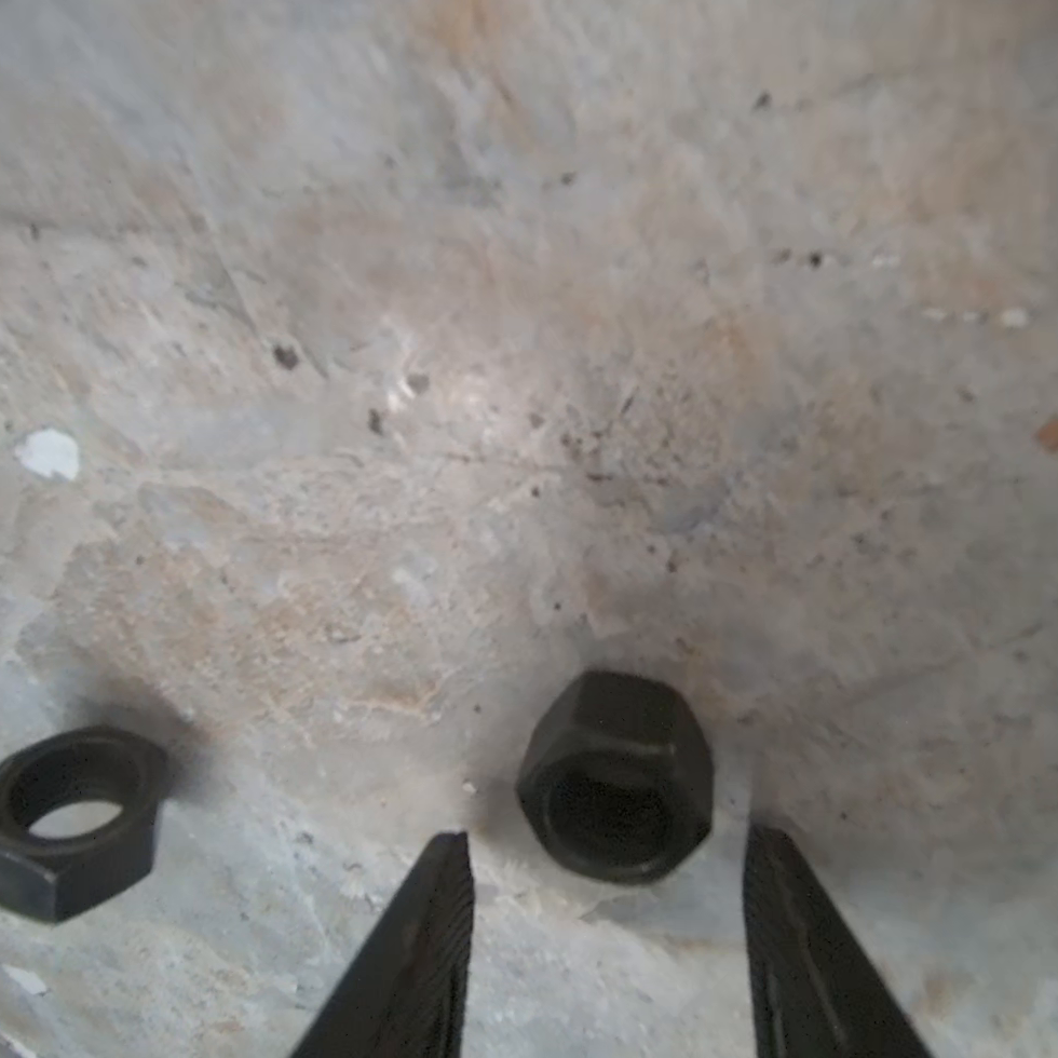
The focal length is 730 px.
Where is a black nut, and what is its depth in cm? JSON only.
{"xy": [638, 758], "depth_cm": 7.9}
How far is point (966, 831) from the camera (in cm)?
9.1
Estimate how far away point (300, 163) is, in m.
0.077
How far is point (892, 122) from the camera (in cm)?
6.7
